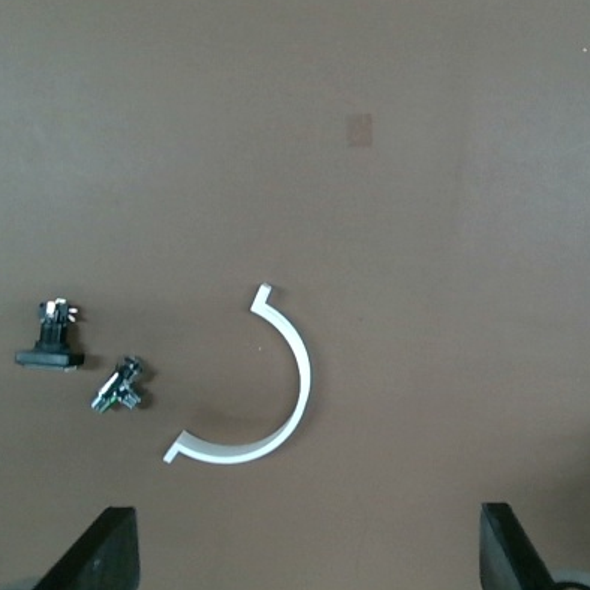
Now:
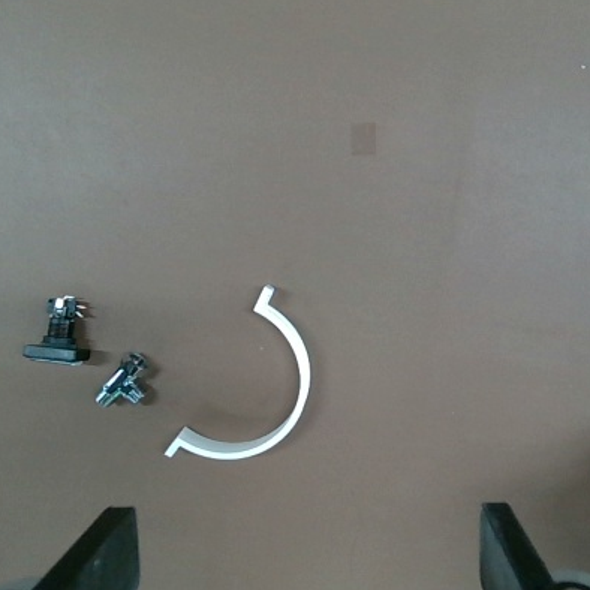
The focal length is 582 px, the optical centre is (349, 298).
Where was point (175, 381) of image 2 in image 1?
[172, 384]
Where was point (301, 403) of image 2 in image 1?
[302, 404]
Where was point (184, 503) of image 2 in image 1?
[185, 509]
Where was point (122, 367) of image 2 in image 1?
[117, 371]
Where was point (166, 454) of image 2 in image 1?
[165, 459]
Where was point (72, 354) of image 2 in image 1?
[65, 359]
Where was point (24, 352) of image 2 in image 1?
[16, 358]
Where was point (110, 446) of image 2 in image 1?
[107, 453]
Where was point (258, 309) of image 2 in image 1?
[255, 308]
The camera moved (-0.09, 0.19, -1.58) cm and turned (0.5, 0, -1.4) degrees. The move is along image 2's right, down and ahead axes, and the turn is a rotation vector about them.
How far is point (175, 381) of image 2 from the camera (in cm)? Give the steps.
In image 1: (172, 384)
Lens distortion: small
Without the rotation = (172, 384) rotated by (-0.5, 0, 1.4) degrees = (170, 385)
Shift in x = 170 - 175 = -5 px, too small to triangulate
Estimated depth ≈ 57.5 cm
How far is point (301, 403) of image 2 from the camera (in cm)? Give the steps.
In image 1: (302, 404)
Lens distortion: small
Without the rotation = (302, 404) rotated by (-0.5, 0, 1.4) degrees = (299, 408)
Shift in y = 408 - 403 = 5 px, too small to triangulate
Estimated depth ≈ 56.7 cm
